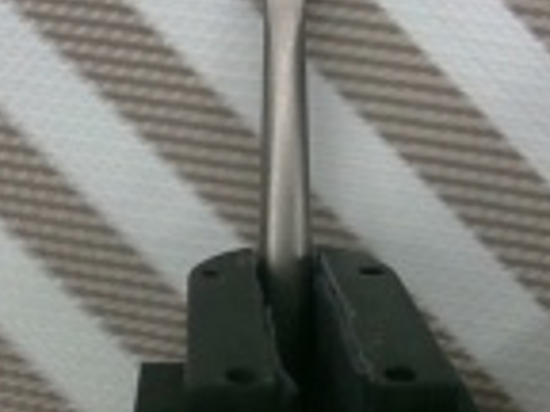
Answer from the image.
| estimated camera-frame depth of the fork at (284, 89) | 10.6 cm |
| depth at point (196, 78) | 11.2 cm |
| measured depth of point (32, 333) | 11.5 cm |
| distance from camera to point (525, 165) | 11.2 cm |
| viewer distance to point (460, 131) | 11.2 cm |
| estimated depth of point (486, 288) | 11.3 cm |
